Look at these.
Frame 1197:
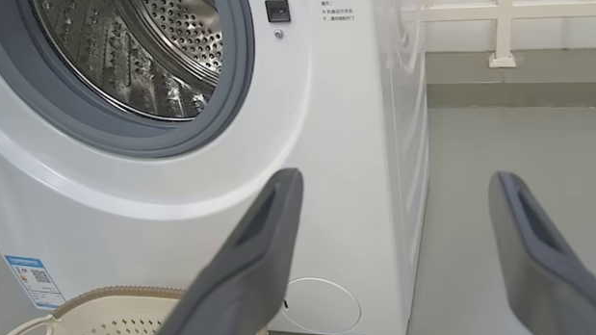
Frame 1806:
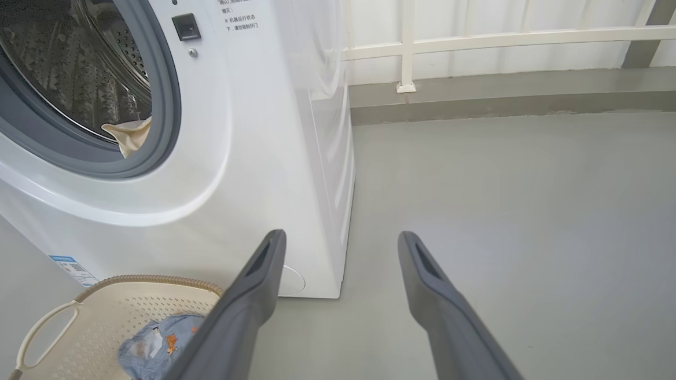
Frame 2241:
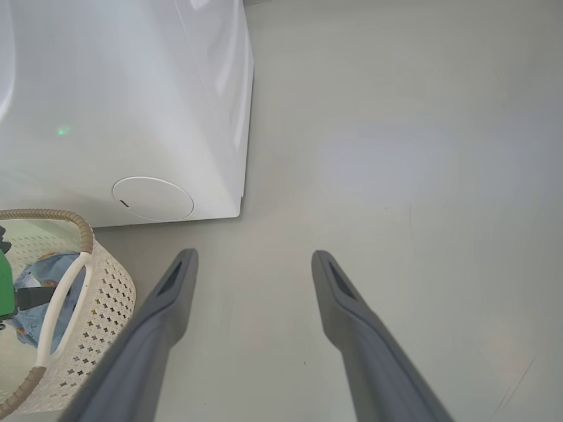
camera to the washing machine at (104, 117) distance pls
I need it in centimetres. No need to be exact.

25 cm

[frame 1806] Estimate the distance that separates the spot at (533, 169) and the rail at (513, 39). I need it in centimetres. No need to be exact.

47 cm

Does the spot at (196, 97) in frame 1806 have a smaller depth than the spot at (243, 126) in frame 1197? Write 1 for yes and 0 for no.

1

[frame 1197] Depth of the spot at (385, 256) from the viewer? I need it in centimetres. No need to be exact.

54 cm

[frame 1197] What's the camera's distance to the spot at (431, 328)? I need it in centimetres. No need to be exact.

65 cm

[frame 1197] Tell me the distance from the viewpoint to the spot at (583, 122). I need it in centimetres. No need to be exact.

98 cm

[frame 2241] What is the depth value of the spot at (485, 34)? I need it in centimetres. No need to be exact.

58 cm

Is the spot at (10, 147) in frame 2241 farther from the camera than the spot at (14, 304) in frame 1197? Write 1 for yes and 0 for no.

0

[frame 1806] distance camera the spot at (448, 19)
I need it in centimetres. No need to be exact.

92 cm

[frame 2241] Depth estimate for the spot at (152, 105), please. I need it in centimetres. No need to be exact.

24 cm

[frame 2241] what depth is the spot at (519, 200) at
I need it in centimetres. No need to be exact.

40 cm

